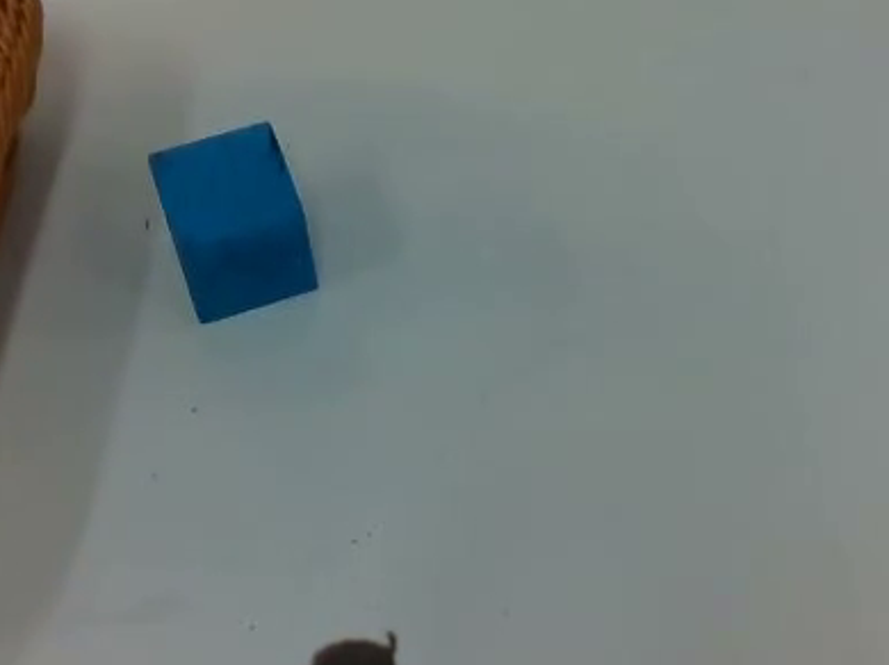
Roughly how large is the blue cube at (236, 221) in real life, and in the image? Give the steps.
Physical span ≈ 6.6 cm
Opposite edges: (210, 137), (262, 303)
Span in pixels = √((262 - 210)² + (303 - 137)²) = 174 px
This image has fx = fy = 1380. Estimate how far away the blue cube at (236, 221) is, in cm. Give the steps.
Depth = focal length · physical span / span in pixels = 1380 · 6.6 / 174 = 52.3 cm
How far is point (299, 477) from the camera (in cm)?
50.5
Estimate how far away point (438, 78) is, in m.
0.609
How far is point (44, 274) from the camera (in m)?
0.558
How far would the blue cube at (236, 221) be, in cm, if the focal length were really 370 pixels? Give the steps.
Depth = focal length · physical span / span in pixels = 370 · 6.6 / 174 = 14.0 cm
